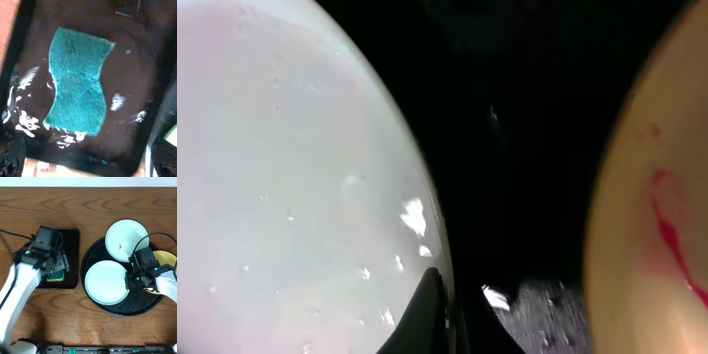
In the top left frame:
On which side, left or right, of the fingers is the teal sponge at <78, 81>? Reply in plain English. Left, as far as I can tell.
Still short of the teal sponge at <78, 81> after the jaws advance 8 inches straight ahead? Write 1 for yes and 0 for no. 0
